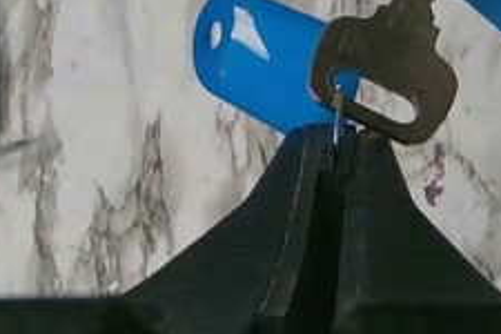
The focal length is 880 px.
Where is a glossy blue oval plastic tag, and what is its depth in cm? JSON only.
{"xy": [252, 43], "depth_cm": 16.5}
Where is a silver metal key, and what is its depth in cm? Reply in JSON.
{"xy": [386, 47], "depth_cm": 14.8}
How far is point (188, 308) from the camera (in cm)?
7.5
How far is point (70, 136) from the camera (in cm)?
49.3
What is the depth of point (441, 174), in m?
0.35
